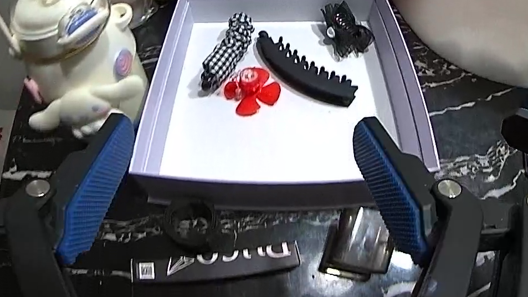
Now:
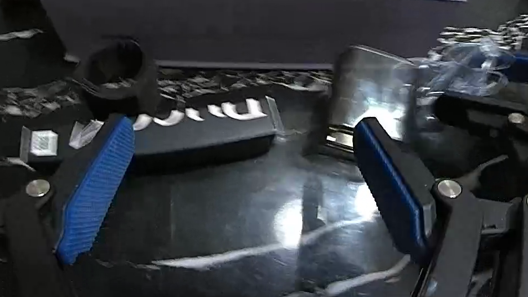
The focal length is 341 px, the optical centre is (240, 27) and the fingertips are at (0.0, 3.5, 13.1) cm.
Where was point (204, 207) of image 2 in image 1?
out of view
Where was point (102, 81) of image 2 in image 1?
[180, 220]
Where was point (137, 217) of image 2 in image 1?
out of view
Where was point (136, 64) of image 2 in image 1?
[204, 212]
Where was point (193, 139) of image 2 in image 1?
[246, 269]
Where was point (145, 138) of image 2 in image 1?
[215, 268]
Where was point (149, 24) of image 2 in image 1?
[213, 192]
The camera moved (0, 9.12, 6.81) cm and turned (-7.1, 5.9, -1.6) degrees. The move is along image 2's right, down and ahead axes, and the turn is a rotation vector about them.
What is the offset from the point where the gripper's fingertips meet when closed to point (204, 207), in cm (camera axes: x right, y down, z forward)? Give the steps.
Same point in image 1: out of view, so can't triangulate
Depth: about 14.0 cm
Right of the camera: about -1.6 cm
Down from the camera: about 8.2 cm
Offset = (right, down, depth) - fingertips = (-1.6, 8.2, 14.0) - (0.0, 3.5, 13.1) = (-1.6, 4.7, 0.9) cm
Between the fingers? no
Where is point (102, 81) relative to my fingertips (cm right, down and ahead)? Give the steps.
Same point in image 1: (180, 220)
Lens distortion: too large to triangulate
Depth: about 16.8 cm
Right of the camera: about -7.3 cm
Down from the camera: about 2.9 cm
Offset = (right, down, depth) - fingertips = (-7.3, 2.9, 16.8) - (0.0, 3.5, 13.1) = (-7.3, -0.6, 3.7) cm
Between the fingers? no
